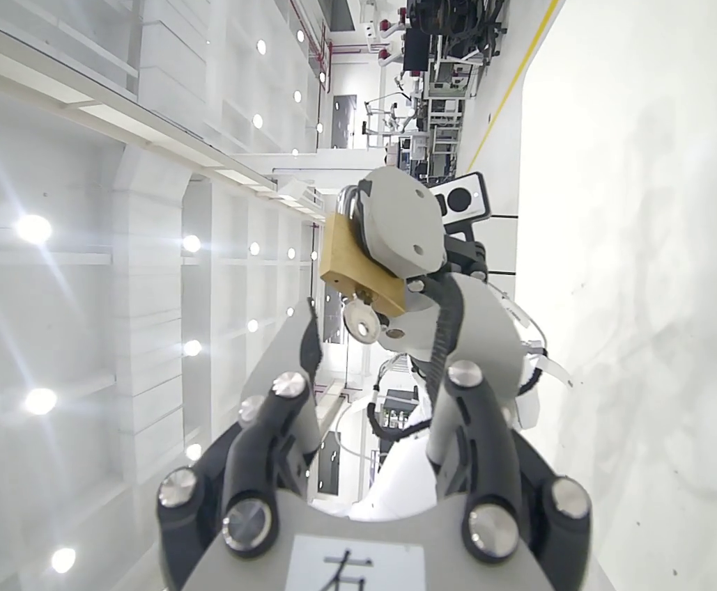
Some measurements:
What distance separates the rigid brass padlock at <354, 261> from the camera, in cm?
The camera is 16.4 cm from the rigid brass padlock at <354, 261>.
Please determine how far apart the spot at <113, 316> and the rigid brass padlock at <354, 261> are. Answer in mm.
That's roughly 4425 mm.
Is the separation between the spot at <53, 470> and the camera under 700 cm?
Yep.
